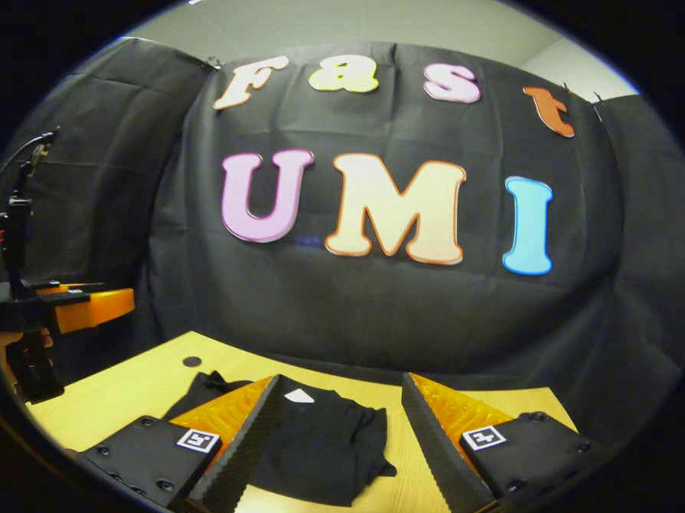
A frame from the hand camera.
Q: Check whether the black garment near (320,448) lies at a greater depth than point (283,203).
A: No.
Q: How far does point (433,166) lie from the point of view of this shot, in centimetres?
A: 60.9 cm.
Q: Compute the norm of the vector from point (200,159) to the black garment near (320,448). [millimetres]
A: 923 mm.
